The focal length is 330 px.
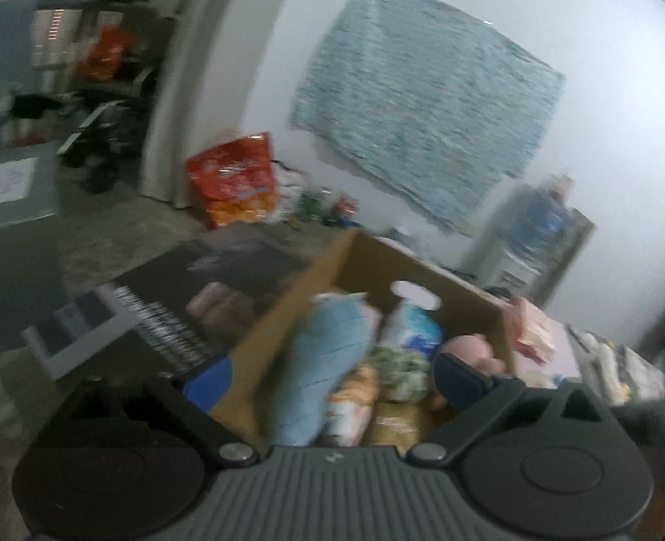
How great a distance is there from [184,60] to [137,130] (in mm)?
464

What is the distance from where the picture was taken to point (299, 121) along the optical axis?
172.2 cm

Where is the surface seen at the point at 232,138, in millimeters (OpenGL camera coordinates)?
(-433, 572, -1290)

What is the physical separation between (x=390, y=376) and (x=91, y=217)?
1374 mm

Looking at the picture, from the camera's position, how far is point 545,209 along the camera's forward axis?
1.42m

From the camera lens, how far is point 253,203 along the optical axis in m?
1.45

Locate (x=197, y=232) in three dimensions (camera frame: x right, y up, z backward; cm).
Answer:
(-57.6, 16.6, -130.5)

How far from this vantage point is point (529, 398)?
0.08 metres

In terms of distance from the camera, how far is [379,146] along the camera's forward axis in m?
1.68

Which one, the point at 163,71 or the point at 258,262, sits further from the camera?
the point at 163,71

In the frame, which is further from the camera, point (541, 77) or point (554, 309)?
point (554, 309)

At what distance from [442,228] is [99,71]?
6.836ft

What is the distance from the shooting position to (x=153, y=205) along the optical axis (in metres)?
1.33

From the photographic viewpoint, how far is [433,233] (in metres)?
1.86

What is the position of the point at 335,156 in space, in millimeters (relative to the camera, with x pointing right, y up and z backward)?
(17, 651, -1787)

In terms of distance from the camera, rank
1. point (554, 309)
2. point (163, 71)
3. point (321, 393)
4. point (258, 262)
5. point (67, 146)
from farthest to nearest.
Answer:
1. point (554, 309)
2. point (163, 71)
3. point (67, 146)
4. point (258, 262)
5. point (321, 393)

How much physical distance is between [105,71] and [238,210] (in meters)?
1.06

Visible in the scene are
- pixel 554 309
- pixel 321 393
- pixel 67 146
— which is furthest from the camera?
pixel 554 309

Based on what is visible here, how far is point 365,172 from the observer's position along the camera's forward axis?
5.885ft

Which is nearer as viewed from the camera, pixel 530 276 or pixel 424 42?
pixel 424 42

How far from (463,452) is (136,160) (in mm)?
2012

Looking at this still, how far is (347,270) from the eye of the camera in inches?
20.81

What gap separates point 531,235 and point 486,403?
5.773 ft
